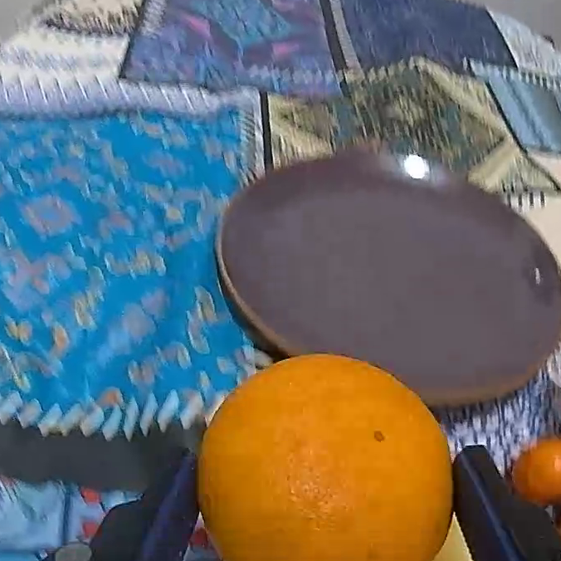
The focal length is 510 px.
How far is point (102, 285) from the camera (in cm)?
23.4
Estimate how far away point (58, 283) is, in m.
0.227
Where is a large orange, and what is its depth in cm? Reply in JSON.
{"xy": [325, 465], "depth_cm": 9.8}
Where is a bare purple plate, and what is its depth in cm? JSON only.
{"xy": [380, 260], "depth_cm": 27.9}
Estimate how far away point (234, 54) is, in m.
0.412
